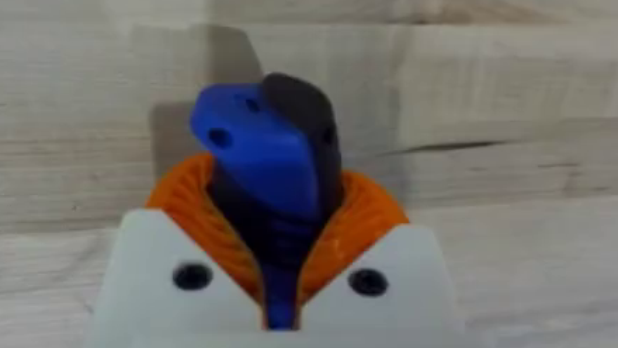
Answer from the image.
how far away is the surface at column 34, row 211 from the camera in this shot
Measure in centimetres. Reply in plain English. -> The surface at column 34, row 211 lies at roughly 21.2 cm from the camera.
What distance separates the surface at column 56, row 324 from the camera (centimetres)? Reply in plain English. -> The range from the camera to the surface at column 56, row 324 is 24.4 cm.
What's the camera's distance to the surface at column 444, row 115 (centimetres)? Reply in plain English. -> Measured from the camera, the surface at column 444, row 115 is 23.9 cm away.
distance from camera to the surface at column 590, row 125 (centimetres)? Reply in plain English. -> The distance between the lens and the surface at column 590, row 125 is 26.5 cm.
